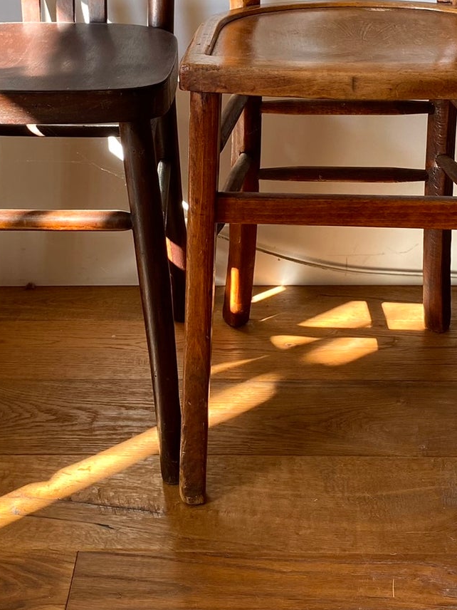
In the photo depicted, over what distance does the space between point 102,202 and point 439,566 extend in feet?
2.68

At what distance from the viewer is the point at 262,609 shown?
0.97 m

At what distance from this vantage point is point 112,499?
112 cm

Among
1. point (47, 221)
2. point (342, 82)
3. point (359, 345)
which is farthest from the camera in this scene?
point (359, 345)

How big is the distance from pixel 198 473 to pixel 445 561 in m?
0.27

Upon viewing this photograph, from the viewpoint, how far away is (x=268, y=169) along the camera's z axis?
132 cm

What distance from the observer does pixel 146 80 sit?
957mm

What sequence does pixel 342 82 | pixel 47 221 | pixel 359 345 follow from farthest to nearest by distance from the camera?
1. pixel 359 345
2. pixel 47 221
3. pixel 342 82

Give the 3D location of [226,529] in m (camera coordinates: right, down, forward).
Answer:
(0.00, 0.24, 1.08)

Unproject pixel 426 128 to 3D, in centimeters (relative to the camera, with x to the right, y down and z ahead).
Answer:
(32, -28, 152)

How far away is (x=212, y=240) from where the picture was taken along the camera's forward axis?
102cm

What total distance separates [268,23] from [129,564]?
631 millimetres

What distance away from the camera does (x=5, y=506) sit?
1.11 meters

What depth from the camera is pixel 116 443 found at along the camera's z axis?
1.22m

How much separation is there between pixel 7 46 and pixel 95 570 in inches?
23.5

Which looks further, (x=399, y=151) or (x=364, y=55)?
(x=399, y=151)

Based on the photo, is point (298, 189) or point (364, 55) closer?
point (364, 55)

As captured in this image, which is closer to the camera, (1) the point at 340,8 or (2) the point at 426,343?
(1) the point at 340,8

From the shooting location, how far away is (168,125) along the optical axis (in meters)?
1.28

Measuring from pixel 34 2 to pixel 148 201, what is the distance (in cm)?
44

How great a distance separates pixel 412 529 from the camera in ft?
3.54

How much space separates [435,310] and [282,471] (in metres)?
0.42

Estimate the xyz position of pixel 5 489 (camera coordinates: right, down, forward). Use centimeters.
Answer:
(-26, 21, 114)
